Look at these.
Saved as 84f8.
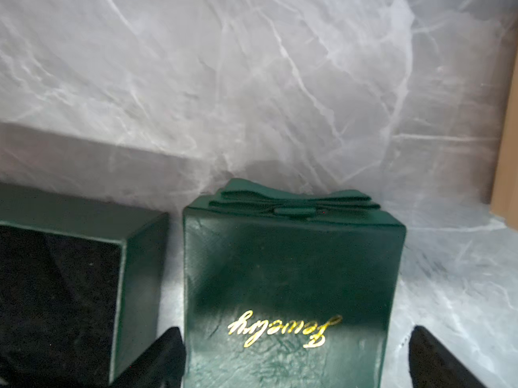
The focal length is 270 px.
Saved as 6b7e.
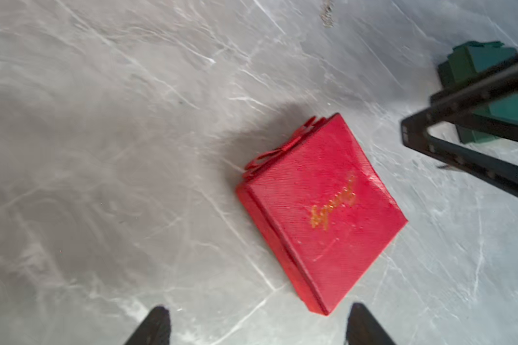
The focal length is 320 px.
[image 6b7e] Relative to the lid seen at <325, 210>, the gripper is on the left.
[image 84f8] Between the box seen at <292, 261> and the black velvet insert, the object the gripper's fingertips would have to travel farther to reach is the black velvet insert.
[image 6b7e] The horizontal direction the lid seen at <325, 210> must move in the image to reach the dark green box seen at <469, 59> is right.
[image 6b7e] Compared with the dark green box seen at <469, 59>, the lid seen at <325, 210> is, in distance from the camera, closer.
